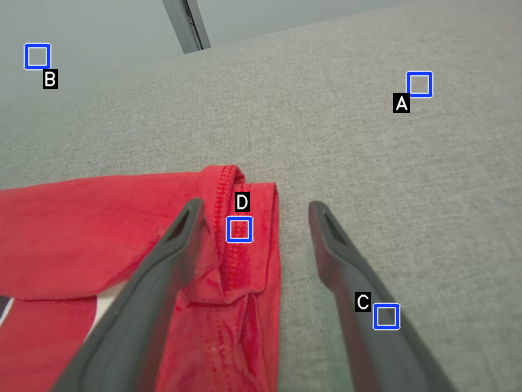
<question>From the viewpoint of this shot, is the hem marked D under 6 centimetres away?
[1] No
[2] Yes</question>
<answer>1</answer>
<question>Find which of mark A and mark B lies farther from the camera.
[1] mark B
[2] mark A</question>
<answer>1</answer>
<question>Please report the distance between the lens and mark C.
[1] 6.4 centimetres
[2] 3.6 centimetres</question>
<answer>1</answer>
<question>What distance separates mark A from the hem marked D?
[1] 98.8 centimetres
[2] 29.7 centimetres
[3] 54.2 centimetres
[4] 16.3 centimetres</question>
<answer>4</answer>
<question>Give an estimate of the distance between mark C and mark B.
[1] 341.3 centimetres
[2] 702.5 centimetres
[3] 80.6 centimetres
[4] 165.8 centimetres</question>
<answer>3</answer>
